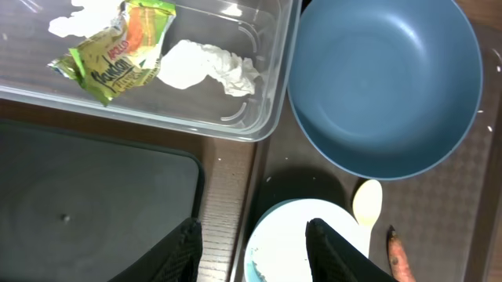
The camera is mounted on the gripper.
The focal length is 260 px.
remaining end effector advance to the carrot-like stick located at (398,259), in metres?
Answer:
around 0.129 m
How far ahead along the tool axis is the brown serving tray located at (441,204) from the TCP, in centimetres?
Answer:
around 17.3 cm
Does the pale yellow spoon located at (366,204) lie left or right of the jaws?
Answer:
right
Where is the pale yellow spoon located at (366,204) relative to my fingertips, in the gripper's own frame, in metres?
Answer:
0.130 m to the right, 0.119 m down and 0.158 m forward
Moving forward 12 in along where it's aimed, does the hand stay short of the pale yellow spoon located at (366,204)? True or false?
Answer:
false
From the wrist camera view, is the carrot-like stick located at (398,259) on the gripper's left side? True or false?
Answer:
false
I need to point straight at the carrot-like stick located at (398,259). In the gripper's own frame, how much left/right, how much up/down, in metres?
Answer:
0.166 m to the right and 0.175 m down
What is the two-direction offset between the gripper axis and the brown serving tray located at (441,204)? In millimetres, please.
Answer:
231 mm to the right and 132 mm down
